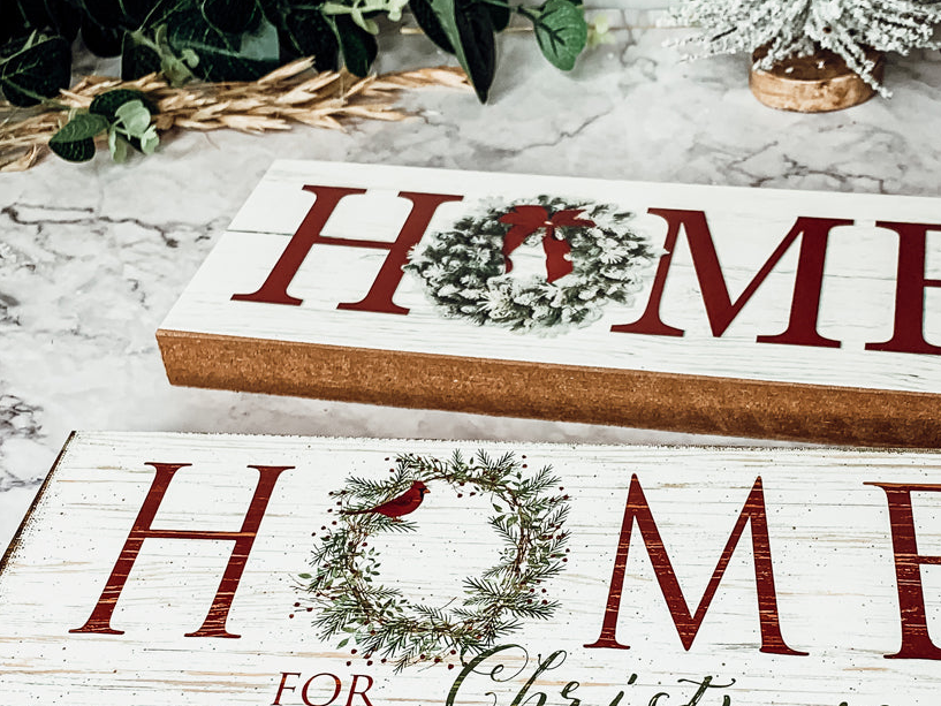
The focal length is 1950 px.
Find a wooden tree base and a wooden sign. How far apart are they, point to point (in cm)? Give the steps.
Wooden tree base: pixel (811, 82), depth ≈ 65.6 cm
Wooden sign: pixel (551, 631), depth ≈ 44.7 cm
Gap in the image plane ≈ 19.7 cm
Depth gap = 65.6 - 44.7 = 20.9 cm
Straight-line distance = √(gap in the image plane² + depth gap²) = √(19.7² + 20.9²) = 28.7 cm
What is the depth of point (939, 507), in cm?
46.9
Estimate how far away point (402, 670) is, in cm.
44.2
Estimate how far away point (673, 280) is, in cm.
54.4
